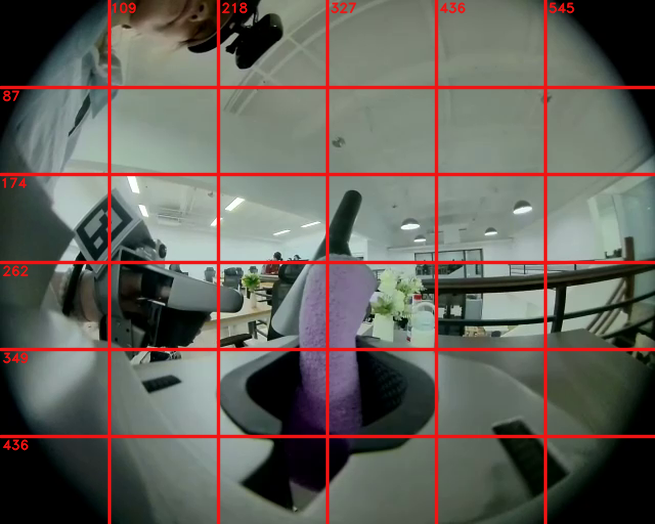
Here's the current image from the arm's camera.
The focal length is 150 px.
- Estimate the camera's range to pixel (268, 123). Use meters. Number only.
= 2.04
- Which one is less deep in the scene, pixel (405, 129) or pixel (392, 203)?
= pixel (405, 129)
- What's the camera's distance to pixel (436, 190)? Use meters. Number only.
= 3.46
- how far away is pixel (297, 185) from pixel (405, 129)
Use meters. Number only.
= 2.24
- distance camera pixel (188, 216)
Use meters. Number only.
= 4.54
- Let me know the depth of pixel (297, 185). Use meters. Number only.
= 2.76
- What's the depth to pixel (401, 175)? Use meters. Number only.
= 3.16
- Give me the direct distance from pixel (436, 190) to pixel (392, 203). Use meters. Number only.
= 1.29
